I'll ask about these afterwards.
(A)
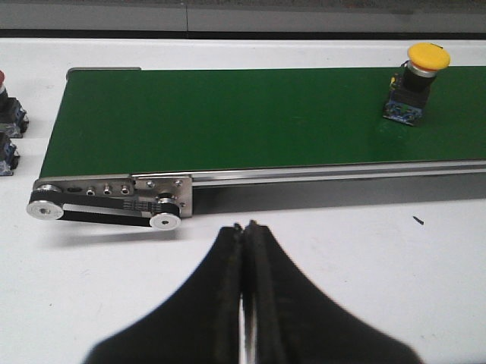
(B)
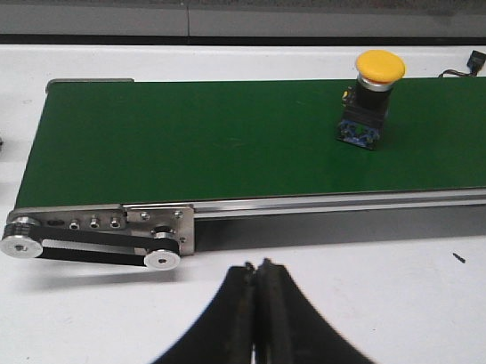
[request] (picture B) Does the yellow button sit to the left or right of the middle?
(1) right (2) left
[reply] 1
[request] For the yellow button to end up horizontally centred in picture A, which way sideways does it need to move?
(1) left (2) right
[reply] 1
